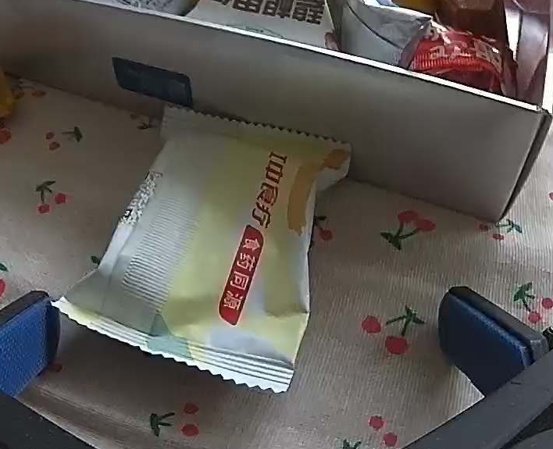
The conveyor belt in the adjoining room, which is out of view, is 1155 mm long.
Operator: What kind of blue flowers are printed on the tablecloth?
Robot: The printed motifs are red cherries, not blue flowers.
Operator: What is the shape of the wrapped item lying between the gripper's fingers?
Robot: It is roughly rectangular, with zigzag edges at two opposite ends.
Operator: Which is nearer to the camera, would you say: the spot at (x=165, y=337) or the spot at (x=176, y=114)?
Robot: the spot at (x=165, y=337)
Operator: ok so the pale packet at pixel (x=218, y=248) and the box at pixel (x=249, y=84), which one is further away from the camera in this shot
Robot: the box
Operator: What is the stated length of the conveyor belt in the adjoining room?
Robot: 1155 mm.
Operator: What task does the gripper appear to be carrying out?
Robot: Apparently picking up or placing a wrapped packet.
